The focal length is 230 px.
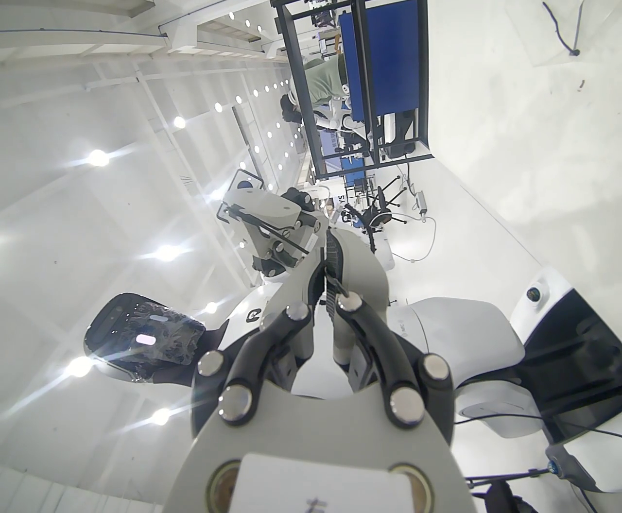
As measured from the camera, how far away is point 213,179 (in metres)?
4.950

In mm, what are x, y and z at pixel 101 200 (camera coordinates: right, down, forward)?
(-2995, -625, 3015)

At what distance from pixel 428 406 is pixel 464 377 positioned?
18.48 inches

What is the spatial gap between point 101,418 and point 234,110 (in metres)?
6.510

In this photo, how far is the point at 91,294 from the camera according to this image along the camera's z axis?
112.26 inches

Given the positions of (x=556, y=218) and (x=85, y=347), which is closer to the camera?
(x=556, y=218)

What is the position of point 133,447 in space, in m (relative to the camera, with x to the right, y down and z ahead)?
(-2.808, 3.063, 3.164)

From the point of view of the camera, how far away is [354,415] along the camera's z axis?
0.190 ft

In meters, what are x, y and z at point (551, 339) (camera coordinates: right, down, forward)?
(0.721, 0.289, 0.681)

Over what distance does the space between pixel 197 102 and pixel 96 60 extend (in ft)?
6.229

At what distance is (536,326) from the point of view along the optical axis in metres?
0.703

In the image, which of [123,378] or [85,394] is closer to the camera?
[123,378]

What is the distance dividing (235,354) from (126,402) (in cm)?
480.5

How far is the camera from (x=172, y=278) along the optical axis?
12.863ft

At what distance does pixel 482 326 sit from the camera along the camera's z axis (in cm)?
45.2

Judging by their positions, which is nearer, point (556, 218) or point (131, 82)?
point (556, 218)

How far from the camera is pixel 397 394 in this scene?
0.197ft

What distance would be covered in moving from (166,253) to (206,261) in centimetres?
82.1

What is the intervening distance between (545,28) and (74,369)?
453.9 cm

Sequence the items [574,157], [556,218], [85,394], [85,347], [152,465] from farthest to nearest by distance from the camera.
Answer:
[152,465] → [85,394] → [85,347] → [556,218] → [574,157]

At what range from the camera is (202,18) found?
12.505 ft

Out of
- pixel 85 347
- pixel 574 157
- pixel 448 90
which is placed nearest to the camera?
pixel 574 157

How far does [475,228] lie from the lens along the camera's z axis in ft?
5.388
